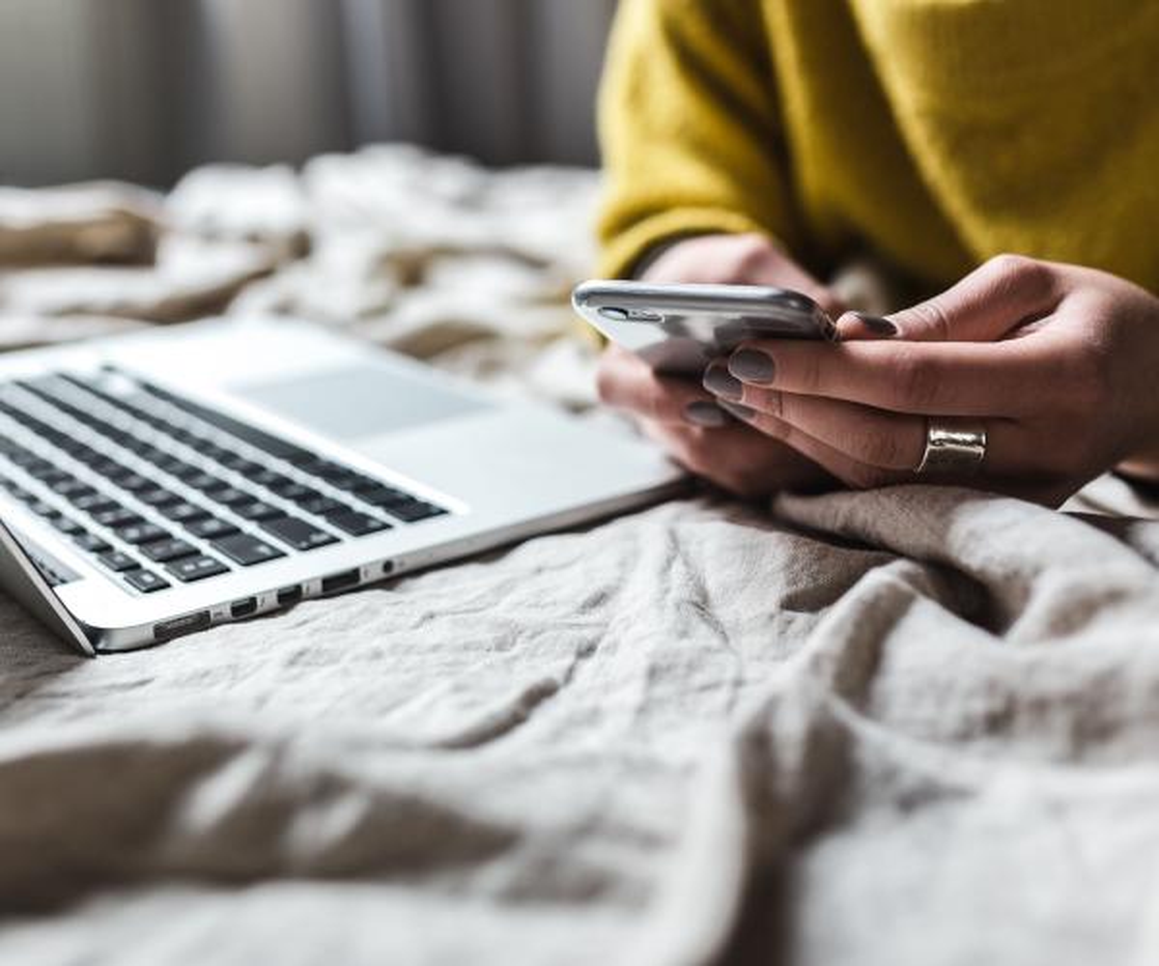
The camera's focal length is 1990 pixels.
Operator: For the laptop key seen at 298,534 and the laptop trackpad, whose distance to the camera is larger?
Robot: laptop trackpad
